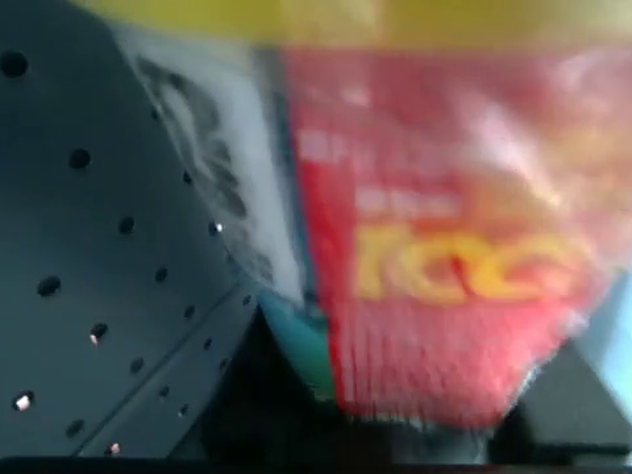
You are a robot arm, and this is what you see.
Is point 4,396 or is point 136,444 the farther one from the camera? Answer: Point 136,444
What's the range from the camera to point 117,248? In cm, please. Answer: 12.9 centimetres
From the camera's point of view, is point 173,266 more than 7 centimetres away? Reply YES or NO. Answer: YES
Does point 105,267 lie beyond 8 centimetres of the camera? Reply YES or NO. Answer: YES
What's the depth to point 55,393? In cm, please. Answer: 12.8 centimetres
